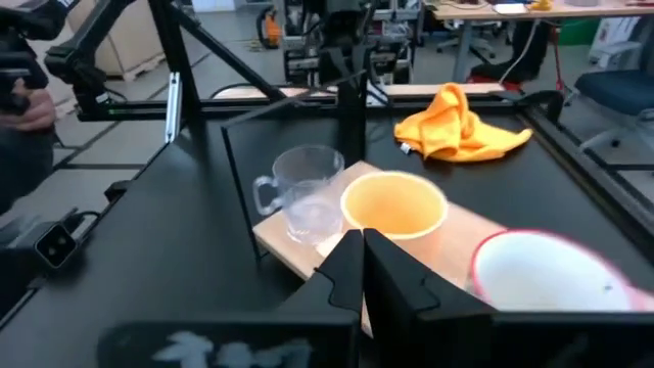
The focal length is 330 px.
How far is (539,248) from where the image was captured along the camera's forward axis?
21.4 cm

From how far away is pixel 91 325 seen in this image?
1.125 feet

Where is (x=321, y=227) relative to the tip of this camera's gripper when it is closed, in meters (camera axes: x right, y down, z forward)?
(-0.018, 0.025, 0.235)

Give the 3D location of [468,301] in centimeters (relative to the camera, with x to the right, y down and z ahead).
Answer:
(2.6, 2.1, 6.0)

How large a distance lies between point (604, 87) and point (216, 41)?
99.73 inches

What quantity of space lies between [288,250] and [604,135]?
2.83 m

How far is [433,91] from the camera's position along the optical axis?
0.78 metres

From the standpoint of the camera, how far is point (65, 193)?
1917mm

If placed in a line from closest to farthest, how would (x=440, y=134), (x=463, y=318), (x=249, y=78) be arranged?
1. (x=463, y=318)
2. (x=440, y=134)
3. (x=249, y=78)

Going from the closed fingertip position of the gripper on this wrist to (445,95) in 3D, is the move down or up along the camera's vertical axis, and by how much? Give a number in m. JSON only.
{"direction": "up", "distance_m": 0.185}

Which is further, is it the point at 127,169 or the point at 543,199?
the point at 127,169

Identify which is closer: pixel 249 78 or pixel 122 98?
pixel 249 78

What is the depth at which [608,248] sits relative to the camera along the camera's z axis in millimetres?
391

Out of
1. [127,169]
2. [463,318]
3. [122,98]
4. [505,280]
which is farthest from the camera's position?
[127,169]

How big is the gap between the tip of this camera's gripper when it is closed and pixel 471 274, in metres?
0.12

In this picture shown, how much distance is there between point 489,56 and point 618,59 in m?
1.25

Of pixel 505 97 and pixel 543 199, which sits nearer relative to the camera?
pixel 543 199

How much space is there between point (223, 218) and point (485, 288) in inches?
14.55

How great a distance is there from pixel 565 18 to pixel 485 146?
2267mm

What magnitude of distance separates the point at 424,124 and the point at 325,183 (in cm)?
37.7

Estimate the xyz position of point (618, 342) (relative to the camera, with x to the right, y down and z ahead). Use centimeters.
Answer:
(3.1, 1.7, 3.5)

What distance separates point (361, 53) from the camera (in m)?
0.49

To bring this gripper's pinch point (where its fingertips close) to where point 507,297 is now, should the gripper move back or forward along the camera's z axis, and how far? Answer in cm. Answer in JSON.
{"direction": "forward", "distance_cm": 7.5}

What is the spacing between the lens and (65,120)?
2729mm

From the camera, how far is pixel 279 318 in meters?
0.03

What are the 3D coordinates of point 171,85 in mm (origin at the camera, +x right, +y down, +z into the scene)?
(-326, -207, 681)

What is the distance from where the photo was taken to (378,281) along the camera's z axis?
3.18 inches
